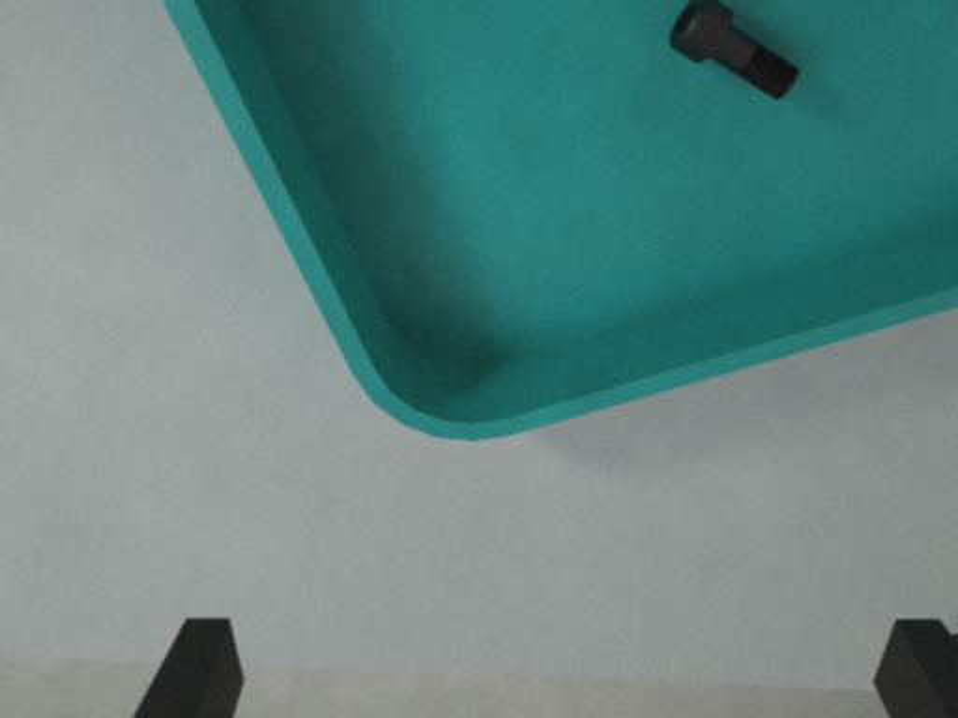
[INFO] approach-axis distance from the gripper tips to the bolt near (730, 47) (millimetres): 99
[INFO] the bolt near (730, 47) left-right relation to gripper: right
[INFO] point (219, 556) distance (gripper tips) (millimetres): 170
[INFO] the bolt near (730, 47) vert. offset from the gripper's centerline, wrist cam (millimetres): up 66
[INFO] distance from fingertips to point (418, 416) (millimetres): 87
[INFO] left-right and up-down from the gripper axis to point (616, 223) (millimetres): right 21 and up 23
